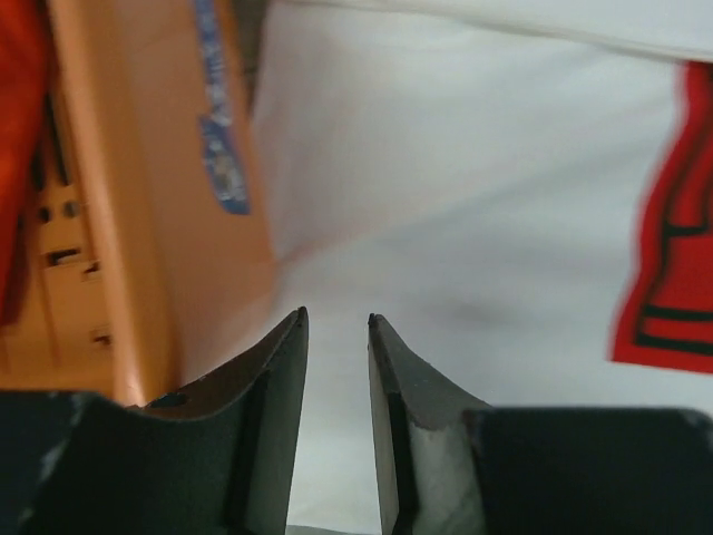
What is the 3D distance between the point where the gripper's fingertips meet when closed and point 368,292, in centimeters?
10.1

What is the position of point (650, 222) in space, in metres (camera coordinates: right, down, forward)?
(0.159, -0.026, 0.233)

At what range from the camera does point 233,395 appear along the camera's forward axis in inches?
3.10

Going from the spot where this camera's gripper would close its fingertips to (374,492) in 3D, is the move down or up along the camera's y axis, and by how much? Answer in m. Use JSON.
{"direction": "down", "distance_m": 0.115}

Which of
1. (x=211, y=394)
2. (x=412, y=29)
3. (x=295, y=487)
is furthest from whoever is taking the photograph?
(x=295, y=487)

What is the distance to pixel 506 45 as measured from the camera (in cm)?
23.1

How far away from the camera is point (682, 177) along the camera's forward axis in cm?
22.9

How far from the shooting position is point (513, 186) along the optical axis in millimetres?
236

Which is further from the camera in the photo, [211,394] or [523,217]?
[523,217]

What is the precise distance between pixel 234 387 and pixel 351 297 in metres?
0.168

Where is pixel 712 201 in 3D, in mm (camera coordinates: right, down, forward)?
(190, -37, 229)

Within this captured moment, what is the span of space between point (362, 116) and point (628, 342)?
7.62 inches

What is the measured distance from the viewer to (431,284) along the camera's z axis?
0.805ft

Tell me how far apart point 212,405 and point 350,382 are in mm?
189

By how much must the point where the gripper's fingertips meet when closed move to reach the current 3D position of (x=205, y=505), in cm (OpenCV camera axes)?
(-1.5, 1.5, -9.0)

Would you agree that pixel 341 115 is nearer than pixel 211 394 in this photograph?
No

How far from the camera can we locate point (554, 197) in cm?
23.5

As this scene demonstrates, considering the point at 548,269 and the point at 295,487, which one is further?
the point at 295,487

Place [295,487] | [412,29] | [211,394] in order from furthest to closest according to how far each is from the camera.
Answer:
[295,487] → [412,29] → [211,394]

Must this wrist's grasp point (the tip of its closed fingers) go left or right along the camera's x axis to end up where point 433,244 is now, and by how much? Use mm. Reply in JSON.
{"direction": "right", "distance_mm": 50}

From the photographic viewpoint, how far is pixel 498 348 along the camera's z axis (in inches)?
9.68

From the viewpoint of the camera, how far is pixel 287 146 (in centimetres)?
24.5

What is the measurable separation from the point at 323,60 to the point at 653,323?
232mm

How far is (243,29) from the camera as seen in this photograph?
0.791 ft

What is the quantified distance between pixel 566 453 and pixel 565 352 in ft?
0.779

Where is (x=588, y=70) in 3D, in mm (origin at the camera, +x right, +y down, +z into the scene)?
(123, -105, 228)

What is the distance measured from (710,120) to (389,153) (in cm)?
16.8
